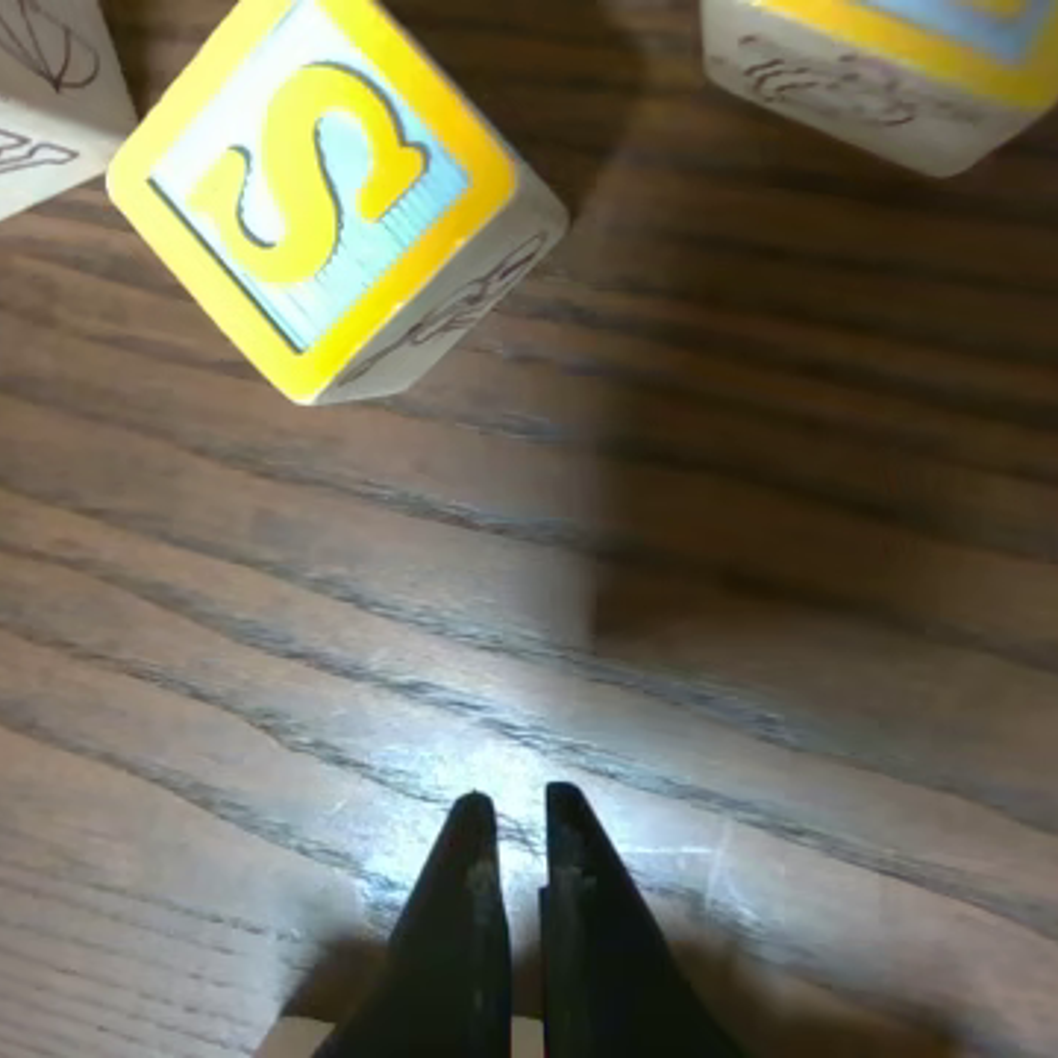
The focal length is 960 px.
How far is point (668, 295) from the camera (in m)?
0.11
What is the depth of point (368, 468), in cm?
12.0
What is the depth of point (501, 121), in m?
0.11
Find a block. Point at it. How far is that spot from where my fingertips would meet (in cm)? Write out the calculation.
Where the fingertips would meet: pixel (491, 875), depth ≈ 9.5 cm
Block: pixel (321, 189), depth ≈ 8.4 cm
Forward = object depth − fingertip depth = 8.4 − 9.5 = -1.1 cm
Right of the fingertips ≈ -1.5 cm
Down from the fingertips ≈ -6.4 cm
Total distance = √(forward² + right² + down²) = √((-1.1)² + (-1.5)² + (-6.4)²) = 6.7 cm
